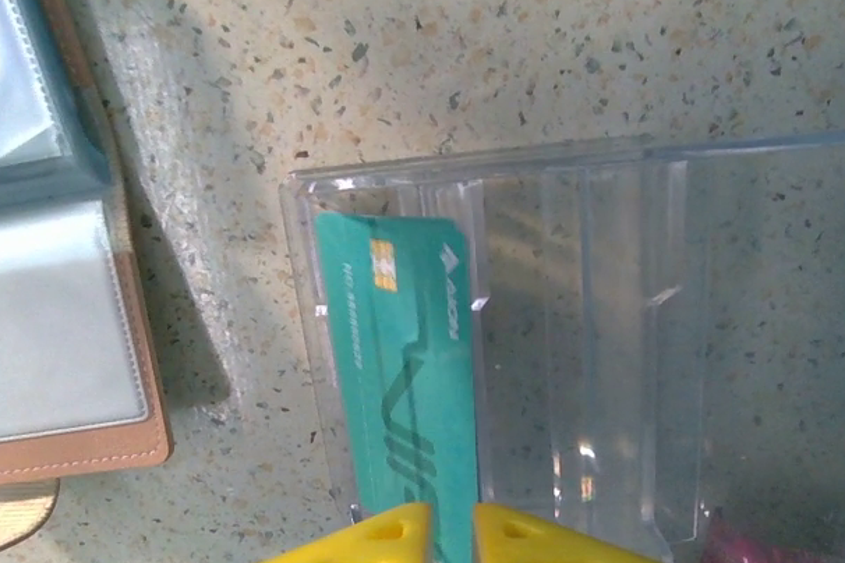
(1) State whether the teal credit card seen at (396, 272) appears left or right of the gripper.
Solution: It's left for the teal credit card seen at (396, 272).
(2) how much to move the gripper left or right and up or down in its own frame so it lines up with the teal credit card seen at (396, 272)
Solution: To line the gripper up with the teal credit card seen at (396, 272) in its own frame, it should move 1.2 centimeters left and 3.2 centimeters up.
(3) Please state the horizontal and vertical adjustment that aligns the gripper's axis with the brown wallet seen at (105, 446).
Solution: The sideways and vertical offset from the gripper's axis to the brown wallet seen at (105, 446) is 9.5 centimeters left and 2.3 centimeters down.
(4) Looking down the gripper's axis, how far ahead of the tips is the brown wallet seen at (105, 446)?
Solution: Approx. 5.1 centimeters.
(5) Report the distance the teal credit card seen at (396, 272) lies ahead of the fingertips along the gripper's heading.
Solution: Roughly 4.1 centimeters.
